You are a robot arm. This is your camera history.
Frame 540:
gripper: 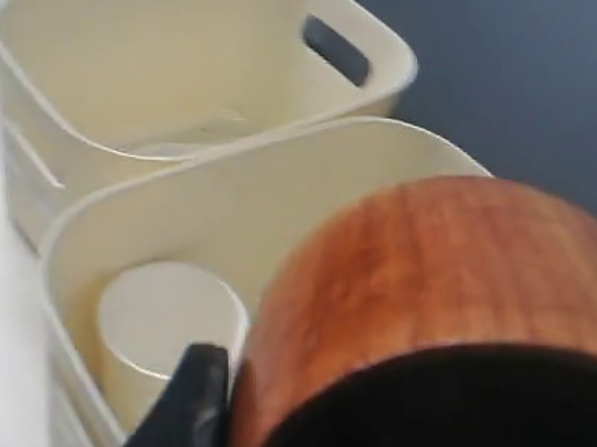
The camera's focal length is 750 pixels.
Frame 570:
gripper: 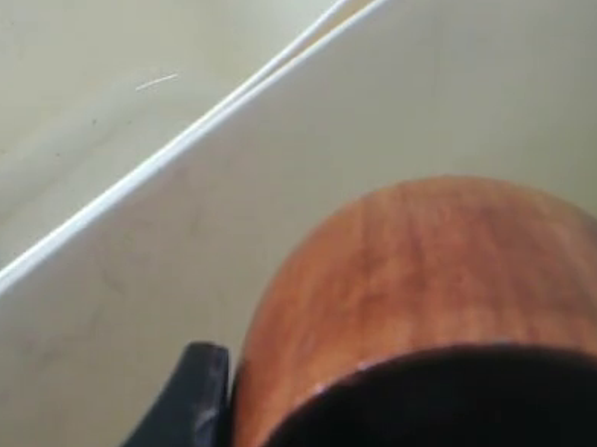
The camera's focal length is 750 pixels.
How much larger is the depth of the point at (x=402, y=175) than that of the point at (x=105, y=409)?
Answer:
Depth difference is 5.9 cm.
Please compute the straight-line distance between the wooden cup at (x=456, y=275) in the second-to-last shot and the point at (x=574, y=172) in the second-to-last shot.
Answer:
Somewhere around 74.7 cm.
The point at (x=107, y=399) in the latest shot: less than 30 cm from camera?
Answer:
yes
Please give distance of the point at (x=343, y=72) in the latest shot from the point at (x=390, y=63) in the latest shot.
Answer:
Estimated: 1.9 cm.
